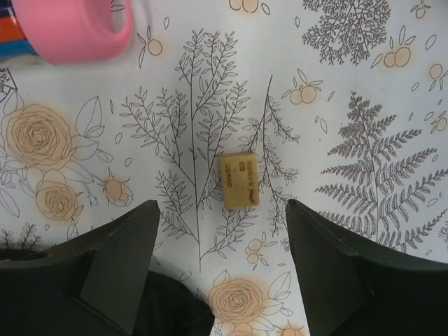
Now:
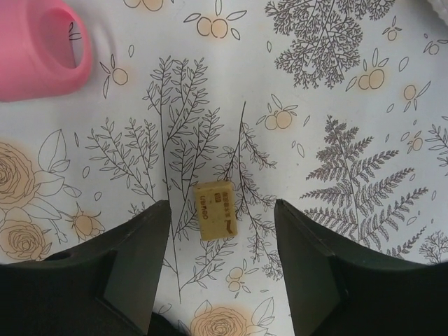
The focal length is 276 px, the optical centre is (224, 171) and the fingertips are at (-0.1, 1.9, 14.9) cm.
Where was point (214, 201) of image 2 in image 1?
[239, 169]
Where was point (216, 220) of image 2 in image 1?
[240, 188]
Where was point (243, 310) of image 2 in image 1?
[260, 283]
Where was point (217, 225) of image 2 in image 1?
[240, 194]
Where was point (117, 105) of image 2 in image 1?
[150, 75]
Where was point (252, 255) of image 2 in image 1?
[271, 228]
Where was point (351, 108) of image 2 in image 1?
[375, 85]
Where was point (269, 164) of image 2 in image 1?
[292, 138]
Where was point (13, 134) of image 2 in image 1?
[55, 99]
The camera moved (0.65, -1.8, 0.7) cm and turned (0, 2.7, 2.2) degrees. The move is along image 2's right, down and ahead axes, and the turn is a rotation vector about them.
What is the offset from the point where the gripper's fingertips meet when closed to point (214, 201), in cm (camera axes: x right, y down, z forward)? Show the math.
In image 1: (239, 169)
Lens distortion: small
Corrected for the turn = (239, 169) rotated by (0, -2.7, -2.2) degrees = (226, 169)
Shift in y = 169 - 201 = -32 px
Pixels from centre = 169 - 171 = -2 px
Depth = (focal length × move down - pixels from centre × move ahead) / shift = (276 × (-1.8) - (-2) × 0.7) / (-32) = (-496.8 - (-1.4)) / (-32) = -495.4 / (-32) = 15.5 cm
Right of the camera = (x - centre x) × depth / focal length = (214 - 224) × 15.5 / 276 = -0.6 cm
Down from the camera = (y - centre y) × depth / focal length = (201 - 171) × 15.5 / 276 = 1.7 cm
Offset = (right, down, depth) - fingertips = (-0.6, 1.7, 15.5) - (-0.1, 1.9, 14.9) = (-0.5, -0.2, 0.6) cm
Would closing now pinch that exact spot? maybe
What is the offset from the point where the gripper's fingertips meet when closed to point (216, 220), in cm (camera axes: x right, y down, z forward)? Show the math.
In image 1: (240, 188)
Lens distortion: small
Corrected for the turn = (240, 188) rotated by (0, -2.7, -2.2) degrees = (228, 188)
Shift in y = 188 - 220 = -32 px
Pixels from centre = 188 - 171 = 17 px
Depth = (focal length × move down - pixels from centre × move ahead) / shift = (276 × (-1.8) - 17 × 0.7) / (-32) = (-496.8 - 11.9) / (-32) = -508.7 / (-32) = 15.9 cm
Right of the camera = (x - centre x) × depth / focal length = (216 - 224) × 15.9 / 276 = -0.5 cm
Down from the camera = (y - centre y) × depth / focal length = (220 - 171) × 15.9 / 276 = 2.8 cm
Offset = (right, down, depth) - fingertips = (-0.5, 2.8, 15.9) - (-0.1, 1.9, 14.9) = (-0.4, 0.9, 1.0) cm
Would closing now pinch that exact spot? maybe
